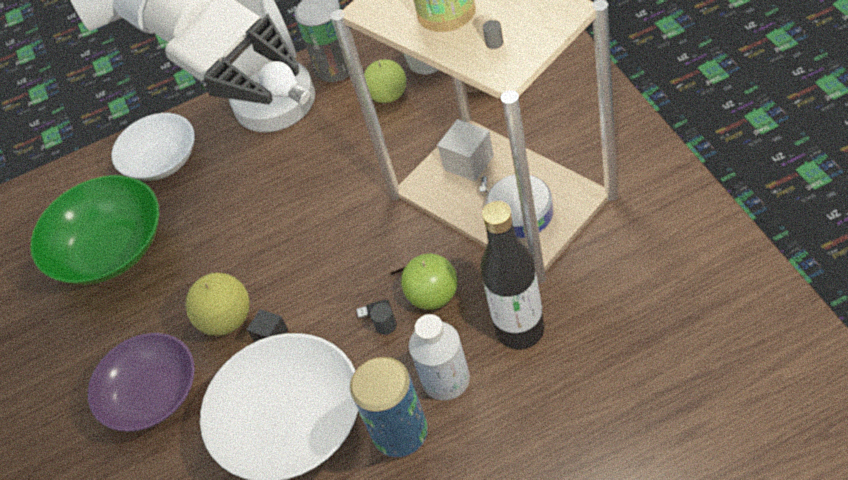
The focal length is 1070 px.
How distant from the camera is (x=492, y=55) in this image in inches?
44.21

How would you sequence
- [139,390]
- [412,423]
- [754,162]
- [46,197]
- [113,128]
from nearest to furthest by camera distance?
[412,423]
[139,390]
[46,197]
[754,162]
[113,128]

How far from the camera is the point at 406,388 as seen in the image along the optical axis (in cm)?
114.0

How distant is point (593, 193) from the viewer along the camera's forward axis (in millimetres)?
1390

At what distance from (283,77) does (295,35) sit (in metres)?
1.678

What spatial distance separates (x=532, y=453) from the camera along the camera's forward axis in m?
1.199

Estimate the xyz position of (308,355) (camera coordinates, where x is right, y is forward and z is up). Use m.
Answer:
(-0.141, 1.304, -0.141)

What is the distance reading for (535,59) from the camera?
3.635ft

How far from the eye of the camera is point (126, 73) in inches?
108.11

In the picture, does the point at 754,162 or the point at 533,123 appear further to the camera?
the point at 754,162

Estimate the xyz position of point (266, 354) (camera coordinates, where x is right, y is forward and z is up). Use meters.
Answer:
(-0.193, 1.309, -0.140)

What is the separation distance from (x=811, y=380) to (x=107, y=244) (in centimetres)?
94.0

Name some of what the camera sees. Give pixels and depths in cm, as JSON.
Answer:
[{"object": "bottle", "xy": [439, 358], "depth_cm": 119.3}, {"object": "can", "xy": [389, 406], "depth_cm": 113.1}]

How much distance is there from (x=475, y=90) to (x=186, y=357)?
562mm

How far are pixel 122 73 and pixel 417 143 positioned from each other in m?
1.483

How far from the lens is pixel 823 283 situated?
2019 mm

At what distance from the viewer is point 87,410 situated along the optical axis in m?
1.341
